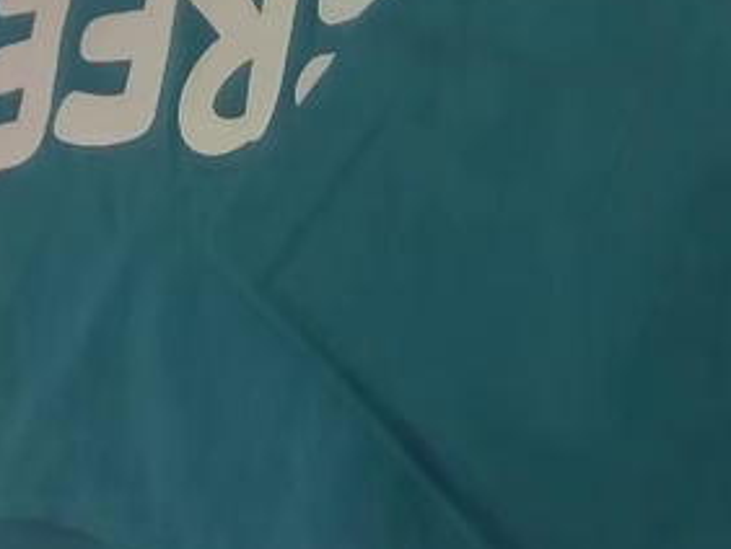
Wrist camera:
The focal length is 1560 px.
From the look of it, pixel (x=633, y=55) is 0.269 m from the camera.
As the crow flies, pixel (x=563, y=381) to pixel (x=633, y=55) is 0.059 m.
In camera coordinates, pixel (x=563, y=381) has a depth of 0.260 m.
Measured from the camera, pixel (x=343, y=27) is 0.323 m away.
From where the picture was taken, pixel (x=167, y=9) is about 0.366 m away.
Looking through the camera, pixel (x=141, y=534) is about 0.317 m away.
The z-distance from the camera to pixel (x=478, y=195) is 0.284 m.
